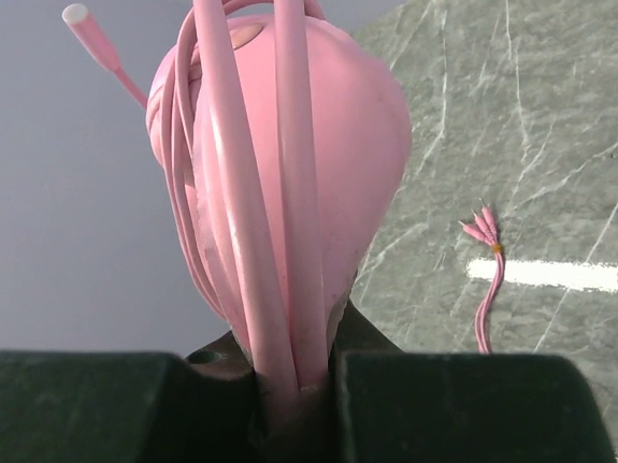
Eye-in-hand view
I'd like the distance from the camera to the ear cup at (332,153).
Around 80mm.

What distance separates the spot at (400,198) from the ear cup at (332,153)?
Around 558mm.

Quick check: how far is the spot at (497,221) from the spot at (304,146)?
Around 470mm.

